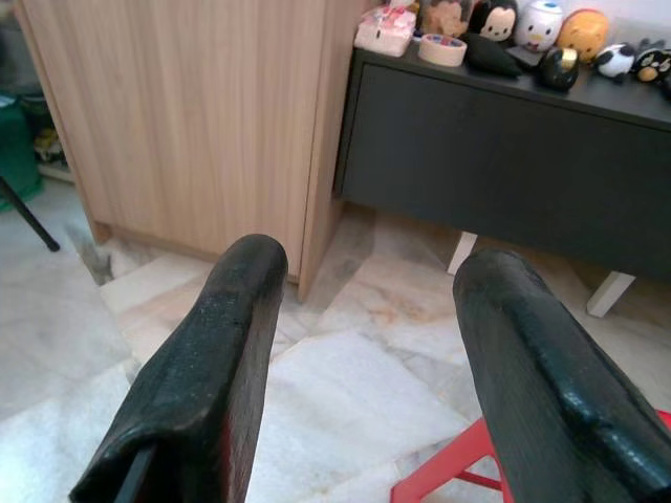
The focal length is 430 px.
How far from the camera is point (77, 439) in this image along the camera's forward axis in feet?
2.509

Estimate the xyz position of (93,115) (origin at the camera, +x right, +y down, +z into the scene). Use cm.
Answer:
(-49.9, -28.0, 86.4)

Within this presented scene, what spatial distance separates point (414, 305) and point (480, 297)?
1.050 m

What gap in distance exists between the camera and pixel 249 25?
0.676 metres

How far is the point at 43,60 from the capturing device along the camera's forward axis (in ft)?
2.663

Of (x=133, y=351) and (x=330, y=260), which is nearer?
(x=133, y=351)

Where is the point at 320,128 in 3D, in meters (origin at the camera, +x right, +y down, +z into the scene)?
(-0.031, -0.222, 0.761)

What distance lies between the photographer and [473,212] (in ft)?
3.201

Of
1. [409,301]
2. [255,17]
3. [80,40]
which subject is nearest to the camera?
[255,17]

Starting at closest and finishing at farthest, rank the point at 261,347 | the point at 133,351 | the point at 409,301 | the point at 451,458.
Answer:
the point at 261,347
the point at 451,458
the point at 133,351
the point at 409,301

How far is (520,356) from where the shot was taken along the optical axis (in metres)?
0.070

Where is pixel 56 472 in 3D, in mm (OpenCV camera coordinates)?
(-481, 376, 723)

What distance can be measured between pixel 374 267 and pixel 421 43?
0.591m

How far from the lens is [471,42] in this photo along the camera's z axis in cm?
88.6

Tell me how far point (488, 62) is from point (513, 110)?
0.377 ft

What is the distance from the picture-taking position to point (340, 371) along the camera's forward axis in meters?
0.940

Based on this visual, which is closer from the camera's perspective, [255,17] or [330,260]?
[255,17]

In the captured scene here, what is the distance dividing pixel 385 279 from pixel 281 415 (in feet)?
1.578

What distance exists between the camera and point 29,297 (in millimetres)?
970

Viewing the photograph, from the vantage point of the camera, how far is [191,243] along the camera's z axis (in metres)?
1.027

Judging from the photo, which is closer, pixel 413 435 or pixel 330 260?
pixel 413 435

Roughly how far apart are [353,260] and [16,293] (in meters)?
0.826

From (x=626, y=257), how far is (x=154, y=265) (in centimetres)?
113.3
